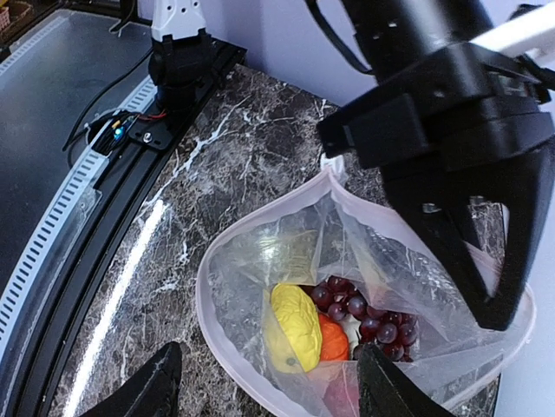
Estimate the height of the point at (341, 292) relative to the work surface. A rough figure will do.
11 cm

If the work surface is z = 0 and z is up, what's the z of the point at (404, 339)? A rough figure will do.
14 cm

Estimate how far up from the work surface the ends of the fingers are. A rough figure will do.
27 cm

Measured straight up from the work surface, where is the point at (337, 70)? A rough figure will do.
4 cm

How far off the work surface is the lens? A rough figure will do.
37 cm

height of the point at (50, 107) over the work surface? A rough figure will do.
0 cm

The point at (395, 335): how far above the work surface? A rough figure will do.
14 cm

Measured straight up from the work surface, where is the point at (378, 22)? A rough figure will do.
34 cm

